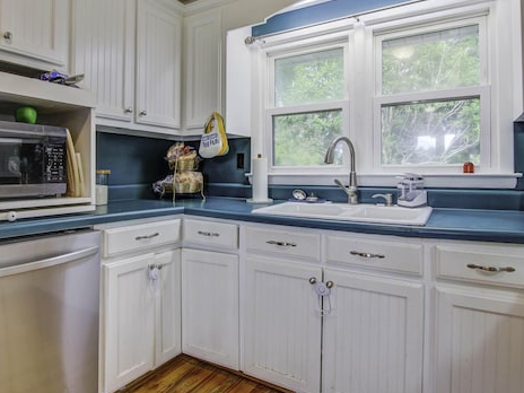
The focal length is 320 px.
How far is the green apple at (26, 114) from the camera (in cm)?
153.1
